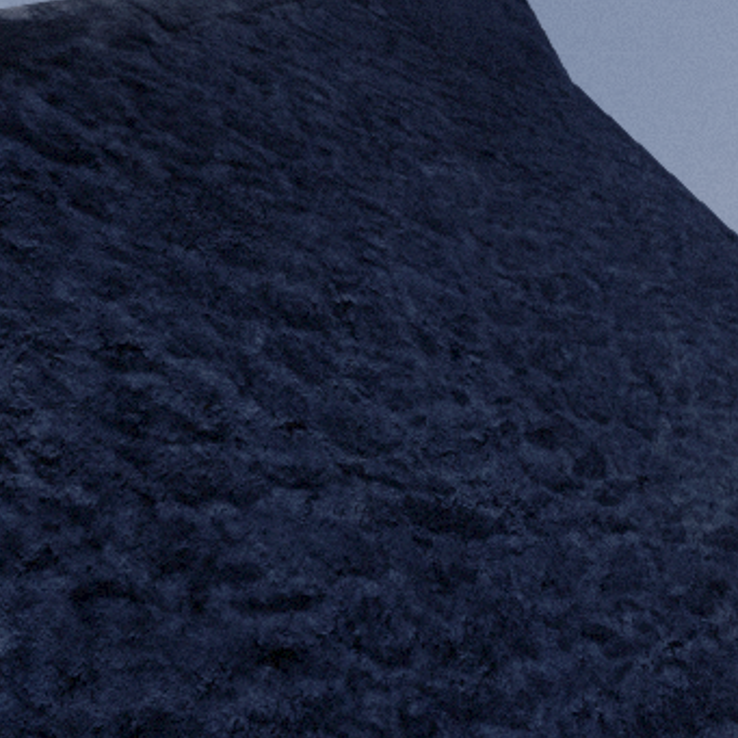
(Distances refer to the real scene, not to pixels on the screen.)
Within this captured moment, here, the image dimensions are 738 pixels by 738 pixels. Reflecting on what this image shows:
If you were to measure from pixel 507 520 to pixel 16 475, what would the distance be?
1.83 metres

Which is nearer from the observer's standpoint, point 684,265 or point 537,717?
point 537,717

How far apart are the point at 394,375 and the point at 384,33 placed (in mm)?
2262

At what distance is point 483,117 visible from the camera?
4233 millimetres

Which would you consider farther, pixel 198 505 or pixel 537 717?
pixel 537 717

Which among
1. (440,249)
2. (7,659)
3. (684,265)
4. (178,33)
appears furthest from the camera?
(684,265)

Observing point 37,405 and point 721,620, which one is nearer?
point 37,405

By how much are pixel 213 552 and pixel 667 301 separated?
3.29m

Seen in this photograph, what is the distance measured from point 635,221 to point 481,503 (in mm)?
2571

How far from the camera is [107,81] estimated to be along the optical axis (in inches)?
104

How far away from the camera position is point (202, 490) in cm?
203

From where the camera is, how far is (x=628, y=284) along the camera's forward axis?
4.17 metres

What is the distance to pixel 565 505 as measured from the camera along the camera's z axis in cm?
302

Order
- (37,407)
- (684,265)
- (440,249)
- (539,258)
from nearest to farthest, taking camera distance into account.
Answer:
(37,407) → (440,249) → (539,258) → (684,265)

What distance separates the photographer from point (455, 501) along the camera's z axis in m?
2.65

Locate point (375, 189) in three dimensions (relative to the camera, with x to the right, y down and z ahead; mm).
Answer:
(12, -807, 3329)

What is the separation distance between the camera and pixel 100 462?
1884 millimetres

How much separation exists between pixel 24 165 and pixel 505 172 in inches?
104

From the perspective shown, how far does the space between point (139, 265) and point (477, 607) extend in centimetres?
167

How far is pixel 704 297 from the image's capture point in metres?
4.50

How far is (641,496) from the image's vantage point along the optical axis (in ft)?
10.9

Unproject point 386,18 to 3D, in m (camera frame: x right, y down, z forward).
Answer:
(0.07, -1.94, 4.18)

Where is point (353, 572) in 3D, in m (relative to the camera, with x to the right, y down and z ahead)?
(-0.05, 0.67, 2.21)
